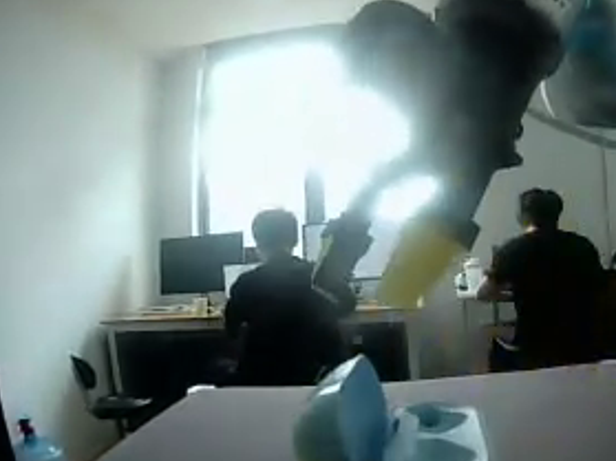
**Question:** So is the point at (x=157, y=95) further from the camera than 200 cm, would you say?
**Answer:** Yes

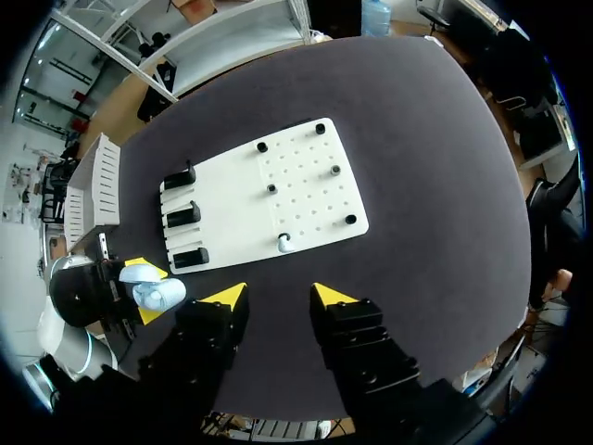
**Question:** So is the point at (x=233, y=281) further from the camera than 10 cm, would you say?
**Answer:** Yes

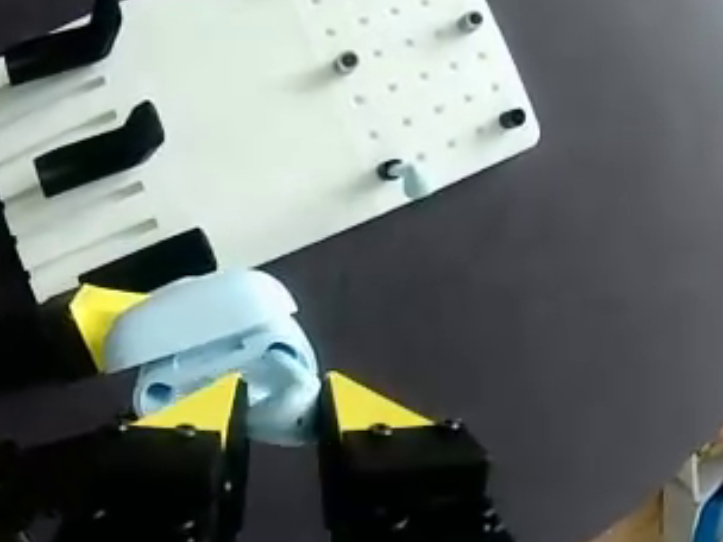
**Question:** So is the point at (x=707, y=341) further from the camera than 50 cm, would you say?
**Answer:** No

